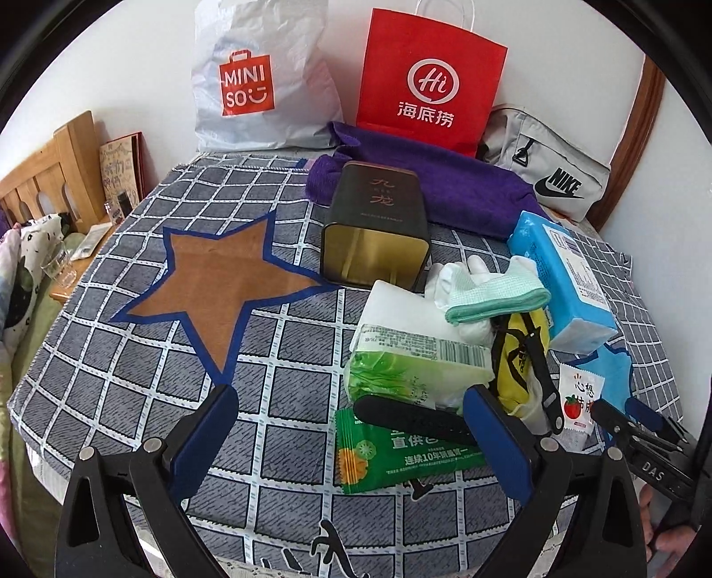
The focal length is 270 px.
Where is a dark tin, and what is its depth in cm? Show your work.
Location: (378, 227)
Opposite edges: (326, 219), (429, 236)
Span in pixels = sqrt((429 - 326)^2 + (236 - 219)^2) = 104 px
True span: about 7.4 cm
Distance from the camera = focal length * true span / span in pixels = 270 * 7.4 / 104 = 19.2 cm
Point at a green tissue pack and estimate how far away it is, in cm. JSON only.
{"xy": [414, 356], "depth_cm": 12.9}
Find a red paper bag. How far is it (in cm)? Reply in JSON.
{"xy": [432, 80], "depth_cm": 30.9}
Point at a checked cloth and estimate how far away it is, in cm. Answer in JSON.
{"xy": [147, 400], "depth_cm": 14.2}
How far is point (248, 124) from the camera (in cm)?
31.8
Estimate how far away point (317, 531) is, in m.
0.116
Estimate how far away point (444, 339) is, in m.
0.153
